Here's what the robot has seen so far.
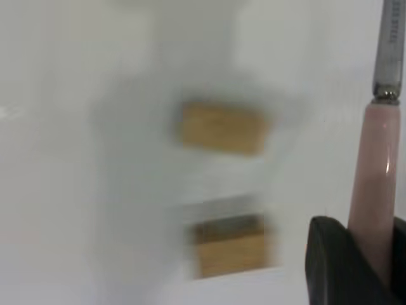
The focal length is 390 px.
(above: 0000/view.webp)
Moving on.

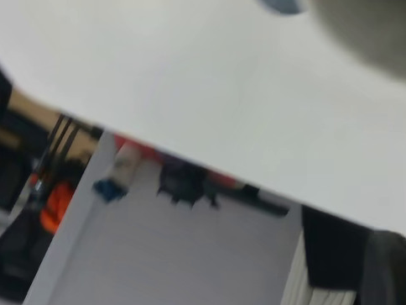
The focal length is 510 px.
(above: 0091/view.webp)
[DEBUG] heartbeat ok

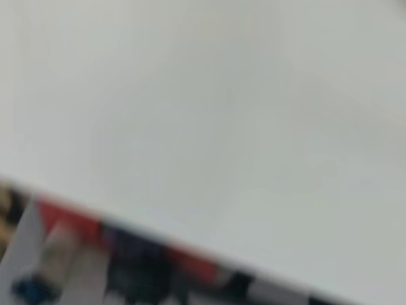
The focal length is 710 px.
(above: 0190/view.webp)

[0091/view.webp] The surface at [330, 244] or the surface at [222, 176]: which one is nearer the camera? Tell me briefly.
The surface at [330, 244] is nearer the lens.

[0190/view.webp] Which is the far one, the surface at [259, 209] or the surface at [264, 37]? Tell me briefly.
I think the surface at [259, 209].

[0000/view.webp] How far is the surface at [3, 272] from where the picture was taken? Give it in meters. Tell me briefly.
I'd estimate 0.307 m.

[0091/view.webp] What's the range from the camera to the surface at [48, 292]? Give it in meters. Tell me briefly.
I'd say 1.529 m.

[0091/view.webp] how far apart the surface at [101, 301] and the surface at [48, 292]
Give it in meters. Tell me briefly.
Somewhere around 0.157 m.

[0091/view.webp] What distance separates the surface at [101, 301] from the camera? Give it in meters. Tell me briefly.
Close to 1.517 m.

